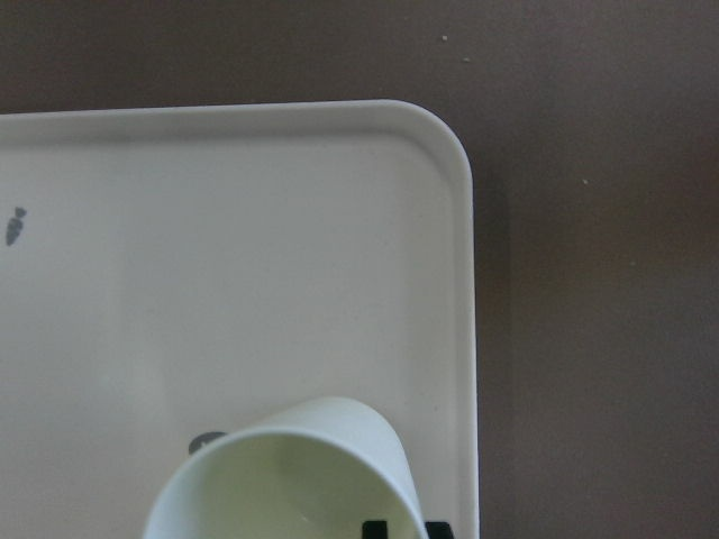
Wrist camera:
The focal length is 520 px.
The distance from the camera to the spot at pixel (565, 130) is 8 inches.
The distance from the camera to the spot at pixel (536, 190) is 8 inches.
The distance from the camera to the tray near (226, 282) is 9 inches.
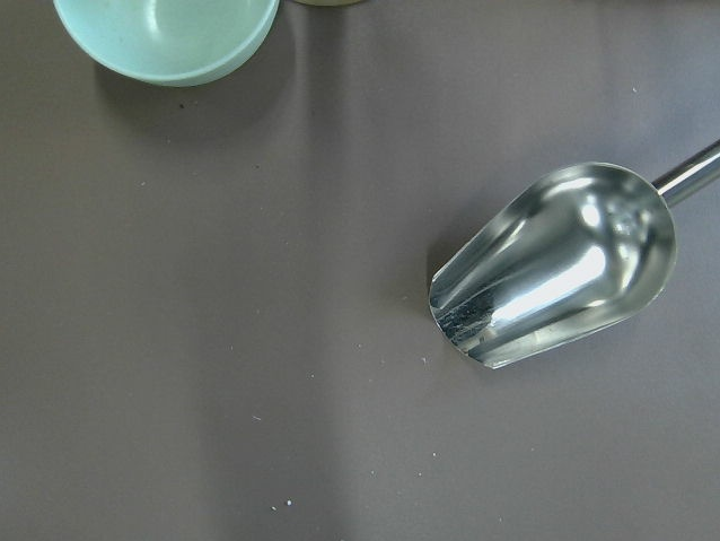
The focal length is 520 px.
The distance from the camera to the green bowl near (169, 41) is 14 inches.
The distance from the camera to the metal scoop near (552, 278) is 13 inches.
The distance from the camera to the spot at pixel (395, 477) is 14 inches.
